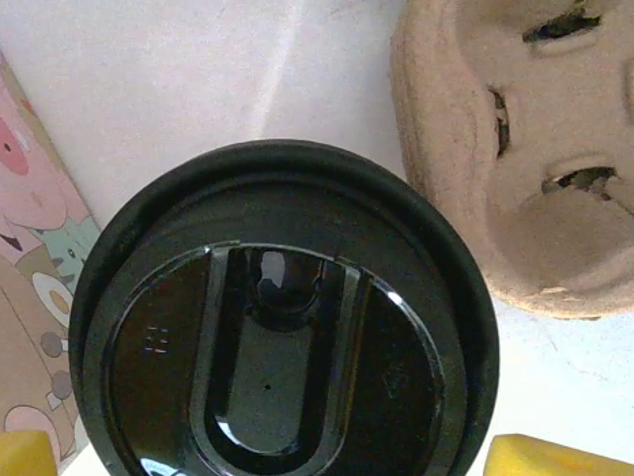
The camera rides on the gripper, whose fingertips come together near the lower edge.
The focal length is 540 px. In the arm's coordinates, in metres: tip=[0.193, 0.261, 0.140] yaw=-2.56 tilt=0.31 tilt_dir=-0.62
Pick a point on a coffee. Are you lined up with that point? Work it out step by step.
Coffee: pixel (279, 365)
Going straight down, the gripper lands at: (272, 449)
Error right in the picture ~ 0.002 m
Error up in the picture ~ 0.016 m
Picture right, in the arm's axes = (cos(yaw), sin(yaw)) = (cos(-2.56), sin(-2.56)) = (-0.836, -0.549)
Picture up, in the arm's axes = (-sin(yaw), cos(yaw)) = (0.549, -0.836)
Move = error right * picture right + error up * picture up = 0.002 * (-0.836, -0.549) + 0.016 * (0.549, -0.836) = (0.007, -0.014) m
Target = tip + move = (0.193, 0.261) + (0.007, -0.014) = (0.200, 0.247) m
Distance to move = sqrt(0.007**2 + (-0.014)**2) = 0.016 m
Lined up (within 0.02 m)? 0.016 < 0.02, so yes
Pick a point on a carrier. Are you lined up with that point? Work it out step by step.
Carrier: pixel (553, 117)
Going straight down, the gripper lands at: (272, 449)
Error right in the picture ~ 0.076 m
Error up in the picture ~ 0.066 m
Picture right, in the arm's axes = (cos(yaw), sin(yaw)) = (cos(-2.56), sin(-2.56)) = (-0.836, -0.549)
Picture up, in the arm's axes = (-sin(yaw), cos(yaw)) = (0.549, -0.836)
Move = error right * picture right + error up * picture up = 0.076 * (-0.836, -0.549) + 0.066 * (0.549, -0.836) = (-0.027, -0.097) m
Target = tip + move = (0.193, 0.261) + (-0.027, -0.097) = (0.166, 0.164) m
Distance to move = sqrt((-0.027)**2 + (-0.097)**2) = 0.101 m
Lined up (within 0.02 m)? 0.101 >= 0.02, so no
